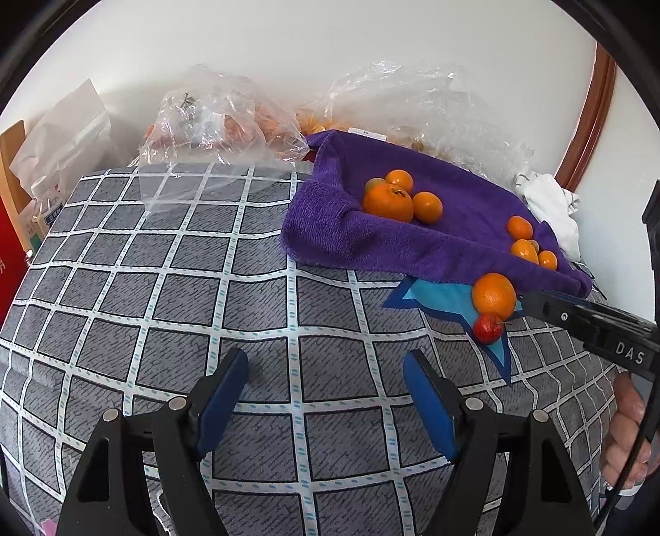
lens-to-point at x=138, y=130 distance (inches): 12.6
lens-to-point at x=399, y=376 distance (inches): 5.0
lens-to-point at x=184, y=347 distance (inches): 4.4
lens-to-point at x=479, y=154 distance (inches): 14.5
lens-to-point at x=313, y=461 distance (inches): 3.6
lens-to-point at x=480, y=259 distance (inches): 6.8
camera-to-point at x=127, y=273 distance (inches): 5.1
